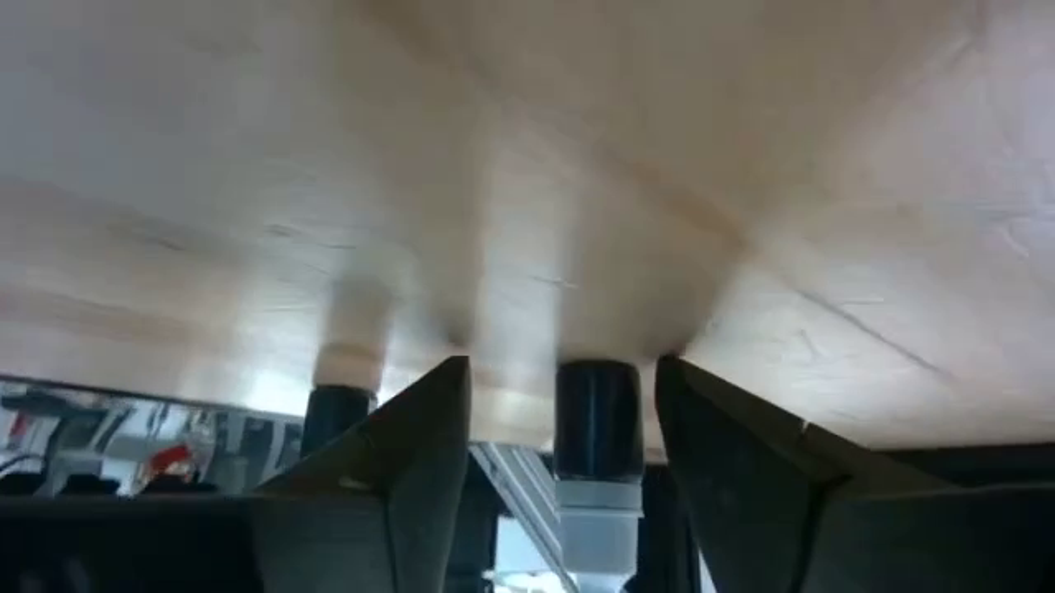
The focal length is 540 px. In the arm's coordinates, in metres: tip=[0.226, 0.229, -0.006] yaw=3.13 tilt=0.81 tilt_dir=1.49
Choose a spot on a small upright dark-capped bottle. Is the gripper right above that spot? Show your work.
Small upright dark-capped bottle: pixel (594, 432)
Where the gripper would land: (577, 386)
Gap right in the picture ≈ 0.004 m
Gap up in the picture ≈ -0.003 m
Picture right, in the arm's axes = (cos(yaw), sin(yaw)) = (cos(3.13), sin(3.13)) = (-1.000, 0.012)
Picture up, in the arm's axes = (-sin(yaw), cos(yaw)) = (-0.012, -1.000)
Move = gap right × picture right + gap up × picture up = 0.004 × (-1.000, 0.012) + (-0.003) × (-0.012, -1.000) = (-0.004, 0.003) m
Target = tip + move = (0.226, 0.229) + (-0.004, 0.003) = (0.222, 0.232) m
Distance to move = √((-0.004)² + 0.003²) = 0.005 m
Lined up (within 0.02 m)? 0.005 < 0.02, so yes
